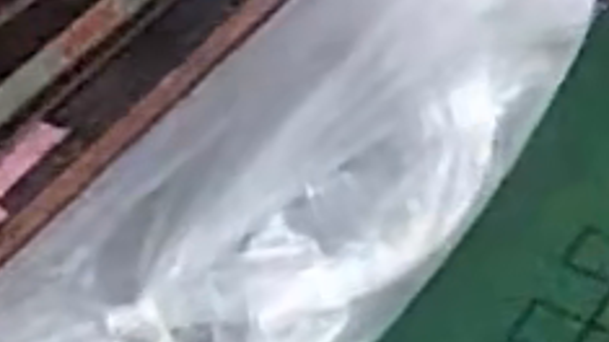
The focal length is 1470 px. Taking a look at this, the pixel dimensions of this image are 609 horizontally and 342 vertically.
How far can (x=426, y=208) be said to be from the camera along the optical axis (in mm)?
675

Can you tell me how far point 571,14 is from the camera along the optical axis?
737mm

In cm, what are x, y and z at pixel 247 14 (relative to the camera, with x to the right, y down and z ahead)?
(-2.5, -6.8, 64.3)

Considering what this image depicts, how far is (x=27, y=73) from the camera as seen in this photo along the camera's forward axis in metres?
0.535

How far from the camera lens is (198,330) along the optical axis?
611mm

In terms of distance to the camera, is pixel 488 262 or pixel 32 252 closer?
pixel 32 252

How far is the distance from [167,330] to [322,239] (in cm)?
8.5

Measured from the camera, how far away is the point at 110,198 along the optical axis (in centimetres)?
59.8

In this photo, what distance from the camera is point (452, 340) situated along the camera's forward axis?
662 mm

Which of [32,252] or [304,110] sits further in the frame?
[304,110]

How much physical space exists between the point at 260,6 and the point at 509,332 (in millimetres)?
184

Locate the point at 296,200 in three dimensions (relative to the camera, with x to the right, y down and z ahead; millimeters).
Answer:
(-3, 13, 651)

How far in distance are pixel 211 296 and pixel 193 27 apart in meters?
0.113

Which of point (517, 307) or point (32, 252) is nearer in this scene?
point (32, 252)

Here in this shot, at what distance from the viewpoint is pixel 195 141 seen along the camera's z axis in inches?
24.56

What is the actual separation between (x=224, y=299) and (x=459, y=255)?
138 millimetres

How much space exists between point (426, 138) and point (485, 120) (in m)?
0.036

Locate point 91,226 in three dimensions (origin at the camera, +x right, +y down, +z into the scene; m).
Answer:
(-0.085, 0.022, 0.592)

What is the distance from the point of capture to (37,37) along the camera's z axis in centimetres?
53.4

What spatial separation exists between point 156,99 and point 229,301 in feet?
0.296

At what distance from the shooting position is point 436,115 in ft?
2.275
